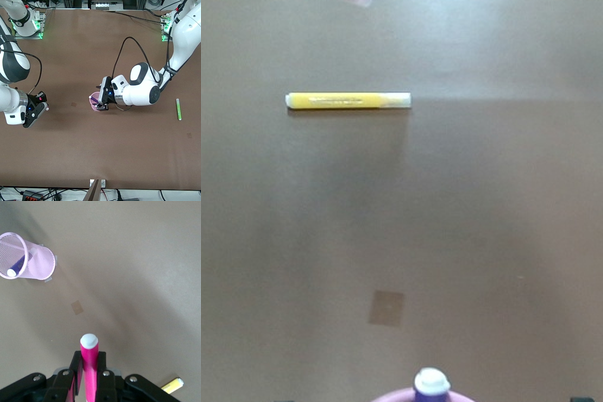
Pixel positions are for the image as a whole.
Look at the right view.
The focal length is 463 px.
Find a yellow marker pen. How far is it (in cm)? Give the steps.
Location: (347, 100)
Edges: (286, 101), (410, 101)
Size in pixels = 410 - 286 = 124 px
True size ≈ 13.4 cm
Depth = focal length * true size / size in pixels = 463 * 13.4 / 124 = 50.0 cm
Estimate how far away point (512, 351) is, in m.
0.345
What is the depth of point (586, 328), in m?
0.367
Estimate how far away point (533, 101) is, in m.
0.570
